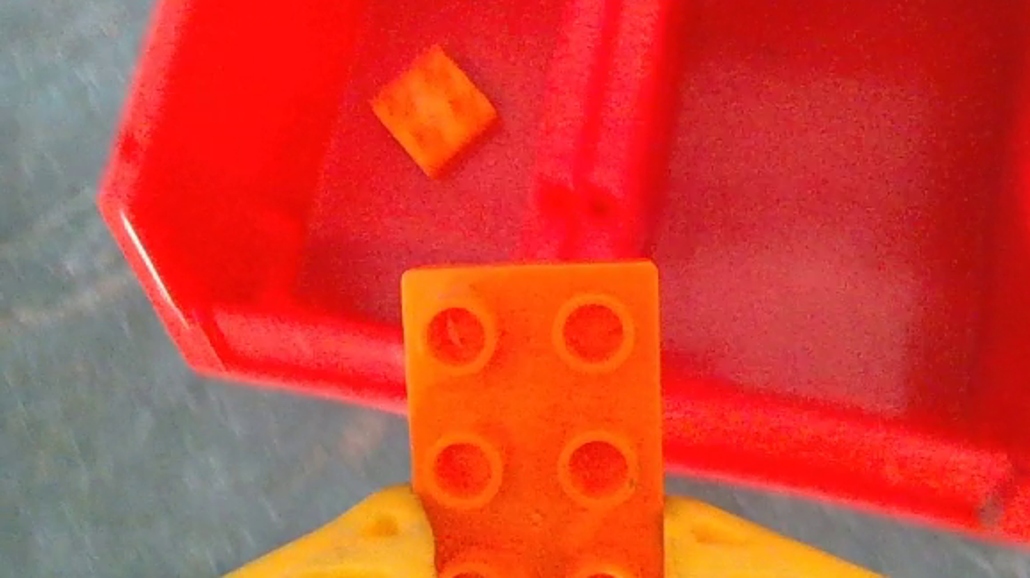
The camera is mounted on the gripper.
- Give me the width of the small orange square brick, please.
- 3.2 cm.
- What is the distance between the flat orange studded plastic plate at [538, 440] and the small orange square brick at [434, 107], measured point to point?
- 17.6 cm.
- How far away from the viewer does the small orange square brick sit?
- 23.6 cm.
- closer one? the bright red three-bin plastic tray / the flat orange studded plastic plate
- The flat orange studded plastic plate.
